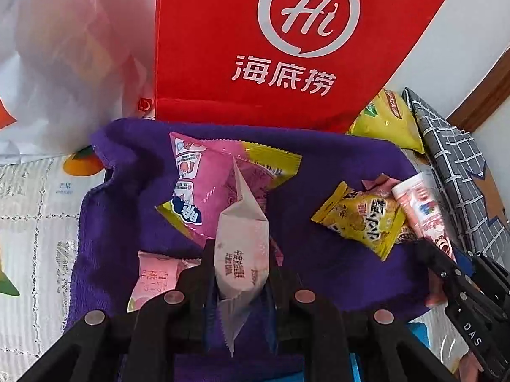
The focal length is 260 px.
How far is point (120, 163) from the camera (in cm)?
17.6
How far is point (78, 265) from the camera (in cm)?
13.5
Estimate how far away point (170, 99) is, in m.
0.221
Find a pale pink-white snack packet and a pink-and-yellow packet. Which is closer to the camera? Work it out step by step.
Pale pink-white snack packet: at (242, 247), depth ≈ 9.5 cm
Pink-and-yellow packet: at (207, 184), depth ≈ 16.7 cm
Compare the depths: 9.5 < 16.7
Answer: pale pink-white snack packet
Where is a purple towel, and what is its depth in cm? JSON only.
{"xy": [326, 268], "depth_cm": 21.5}
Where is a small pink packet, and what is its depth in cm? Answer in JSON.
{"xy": [153, 277], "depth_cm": 15.7}
